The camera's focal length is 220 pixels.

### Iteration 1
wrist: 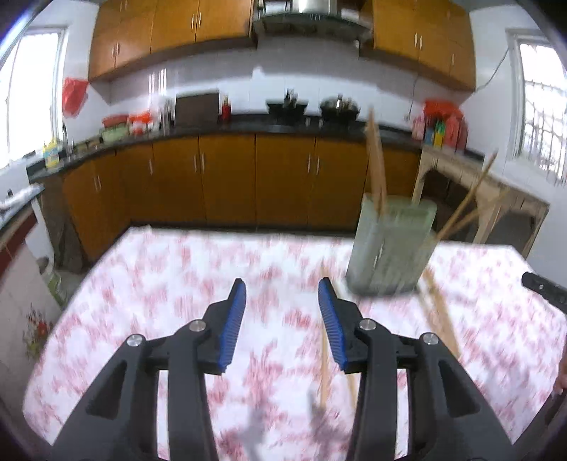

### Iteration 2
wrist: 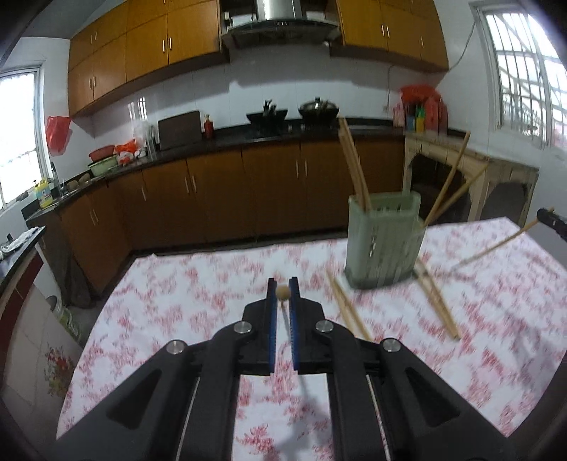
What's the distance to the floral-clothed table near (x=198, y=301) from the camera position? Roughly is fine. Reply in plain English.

0.3 m or so.

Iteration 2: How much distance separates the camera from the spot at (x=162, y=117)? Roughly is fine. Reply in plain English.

I'd say 1.6 m.

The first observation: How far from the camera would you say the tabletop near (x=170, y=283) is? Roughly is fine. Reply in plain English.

Maybe 0.3 m.

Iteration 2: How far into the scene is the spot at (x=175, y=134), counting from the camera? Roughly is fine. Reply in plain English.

It's roughly 1.6 m from the lens.

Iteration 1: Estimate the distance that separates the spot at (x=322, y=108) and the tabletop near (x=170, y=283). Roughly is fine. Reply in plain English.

roughly 1.6 m

